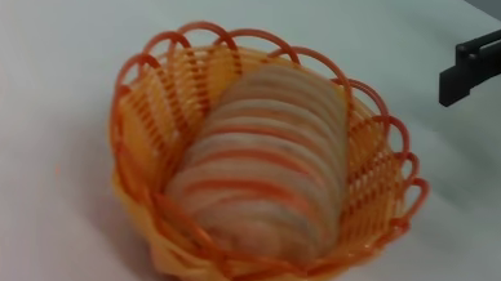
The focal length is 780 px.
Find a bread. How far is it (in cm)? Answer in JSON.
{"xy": [257, 179], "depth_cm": 29.0}
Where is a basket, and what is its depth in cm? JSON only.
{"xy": [169, 87], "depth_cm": 35.3}
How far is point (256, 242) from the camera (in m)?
0.275
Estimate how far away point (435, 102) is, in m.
0.567
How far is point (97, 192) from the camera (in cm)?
32.5
